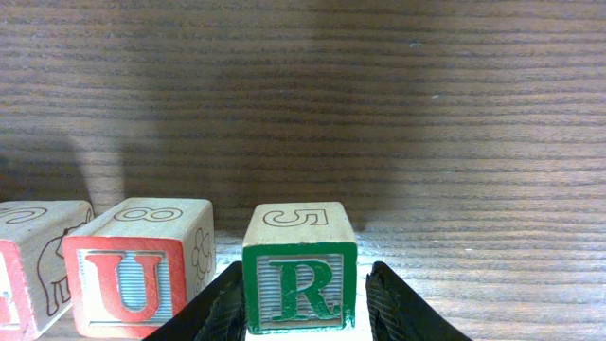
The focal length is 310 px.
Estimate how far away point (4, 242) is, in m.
0.076
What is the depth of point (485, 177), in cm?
10.8
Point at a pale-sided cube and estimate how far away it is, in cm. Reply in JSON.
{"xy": [299, 251], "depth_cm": 8.1}
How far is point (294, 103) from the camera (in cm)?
10.0
